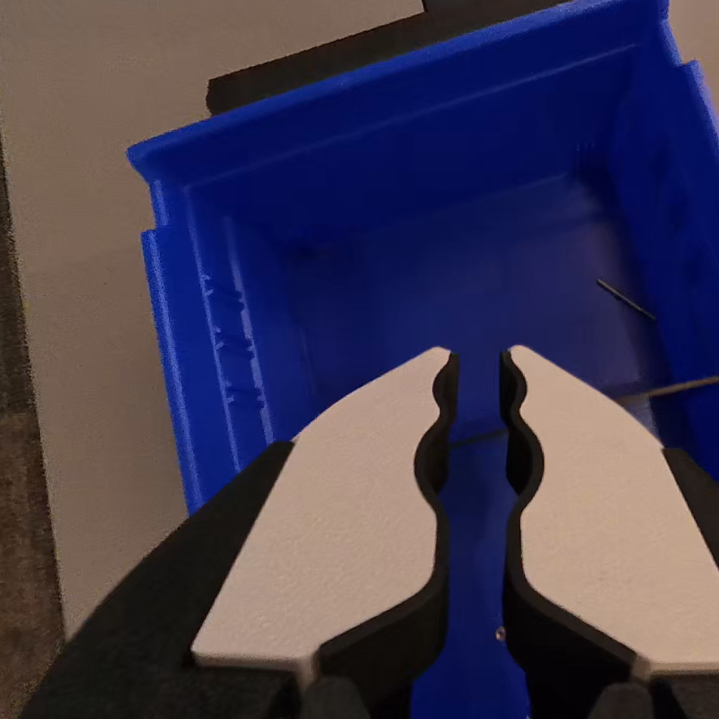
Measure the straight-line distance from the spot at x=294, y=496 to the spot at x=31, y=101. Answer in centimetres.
41.1 centimeters.
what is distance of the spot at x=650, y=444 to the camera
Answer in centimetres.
8.7 centimeters.
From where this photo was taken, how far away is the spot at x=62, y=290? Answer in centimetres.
38.0 centimeters.
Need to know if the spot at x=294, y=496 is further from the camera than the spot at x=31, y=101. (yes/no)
No.
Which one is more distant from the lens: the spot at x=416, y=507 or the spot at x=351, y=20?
The spot at x=351, y=20.
